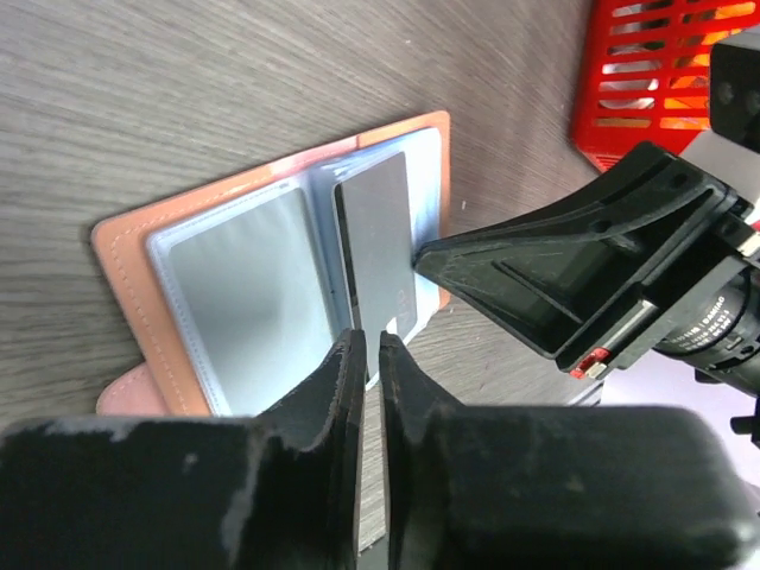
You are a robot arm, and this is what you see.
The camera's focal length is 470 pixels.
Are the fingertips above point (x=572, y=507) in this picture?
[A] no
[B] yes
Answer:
B
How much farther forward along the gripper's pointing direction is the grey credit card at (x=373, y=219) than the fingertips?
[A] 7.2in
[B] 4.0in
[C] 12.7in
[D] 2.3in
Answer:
D
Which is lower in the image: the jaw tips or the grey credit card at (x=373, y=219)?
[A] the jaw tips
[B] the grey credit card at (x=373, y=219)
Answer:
A
